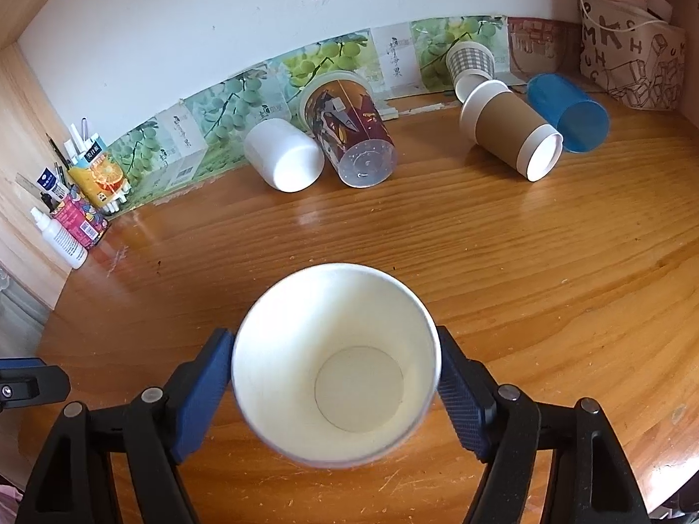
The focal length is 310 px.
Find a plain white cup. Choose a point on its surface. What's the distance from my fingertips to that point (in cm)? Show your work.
Where the fingertips would meet: at (334, 334), depth ≈ 12.9 cm
Plain white cup: at (284, 155), depth ≈ 27.4 cm
Ahead = object depth − fingertip depth = 27.4 − 12.9 = 14.5 cm
Right of the fingertips ≈ -4.5 cm
Down from the fingertips ≈ -12.3 cm
Straight-line distance = √(ahead² + right² + down²) = √(14.5² + (-4.5)² + (-12.3)²) = 19.5 cm
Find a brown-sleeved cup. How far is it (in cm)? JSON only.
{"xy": [496, 118], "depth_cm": 21.9}
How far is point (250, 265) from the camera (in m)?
0.26
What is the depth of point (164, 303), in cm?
26.7
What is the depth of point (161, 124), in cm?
43.8
